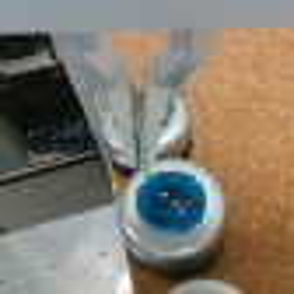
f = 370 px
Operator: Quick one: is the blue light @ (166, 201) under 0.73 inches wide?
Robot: no
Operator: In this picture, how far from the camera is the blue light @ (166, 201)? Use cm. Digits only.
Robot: 21.3
